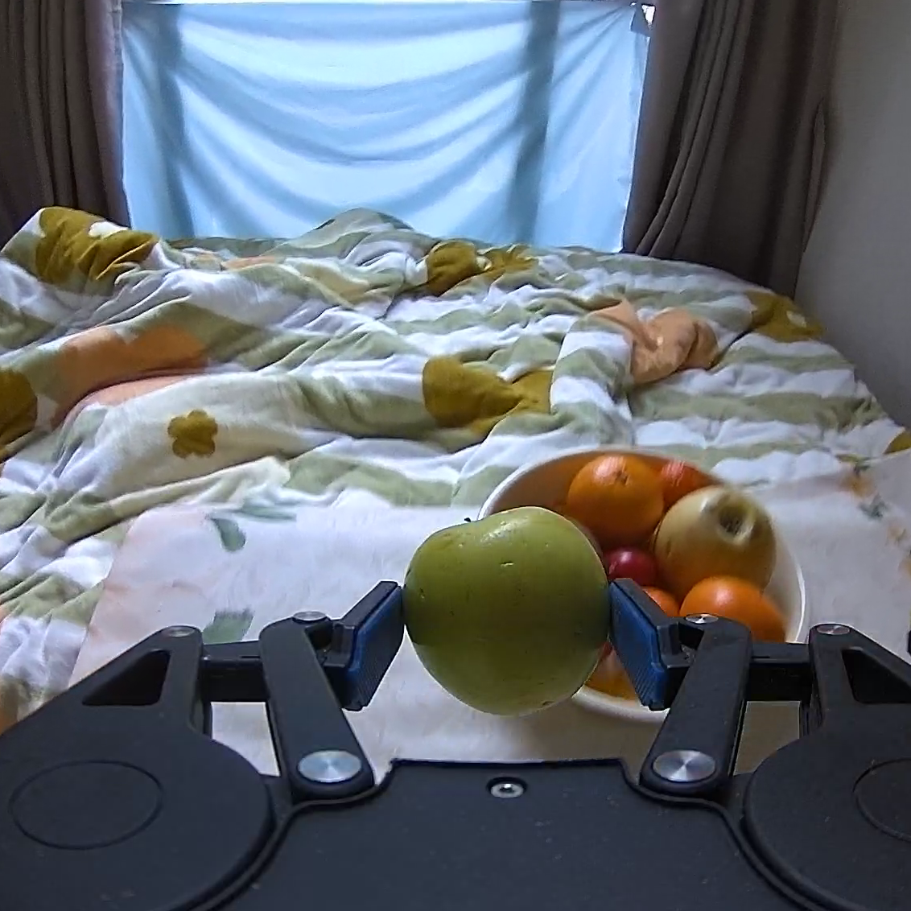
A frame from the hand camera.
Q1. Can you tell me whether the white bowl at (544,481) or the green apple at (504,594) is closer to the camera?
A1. green apple

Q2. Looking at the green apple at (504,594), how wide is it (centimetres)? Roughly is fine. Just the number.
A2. 5

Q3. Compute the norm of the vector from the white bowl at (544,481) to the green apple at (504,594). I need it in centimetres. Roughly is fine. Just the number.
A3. 25

